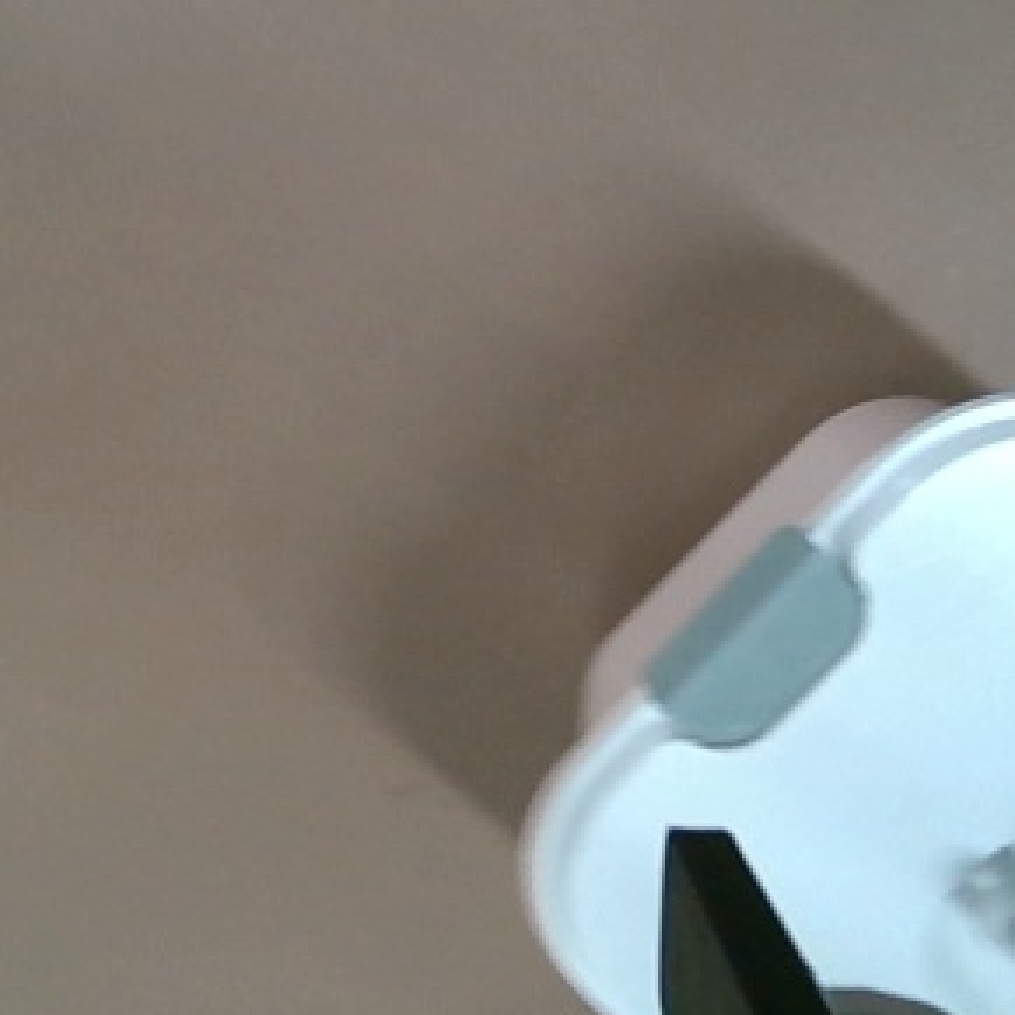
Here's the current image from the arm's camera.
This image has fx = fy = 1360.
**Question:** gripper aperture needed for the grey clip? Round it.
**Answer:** 0.04 m

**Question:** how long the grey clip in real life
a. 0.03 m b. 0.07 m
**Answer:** b

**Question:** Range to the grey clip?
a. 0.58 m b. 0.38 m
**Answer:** b

